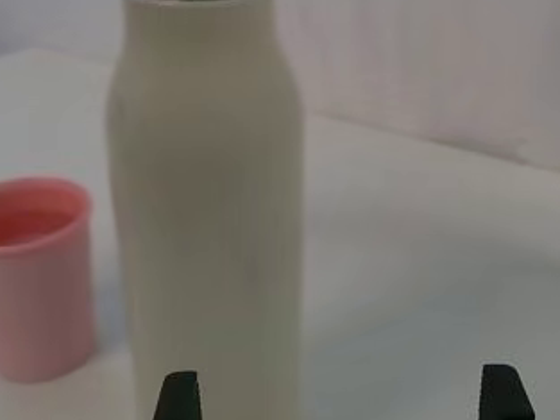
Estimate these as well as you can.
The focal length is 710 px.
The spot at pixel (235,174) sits 8.5in from the camera.
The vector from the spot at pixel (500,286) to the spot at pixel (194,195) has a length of 10.4in.
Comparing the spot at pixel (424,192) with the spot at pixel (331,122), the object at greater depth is the spot at pixel (331,122).
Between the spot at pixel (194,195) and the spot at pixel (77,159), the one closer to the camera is the spot at pixel (194,195).
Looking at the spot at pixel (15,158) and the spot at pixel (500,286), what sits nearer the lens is the spot at pixel (500,286).
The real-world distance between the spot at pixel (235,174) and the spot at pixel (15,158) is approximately 16.8in.
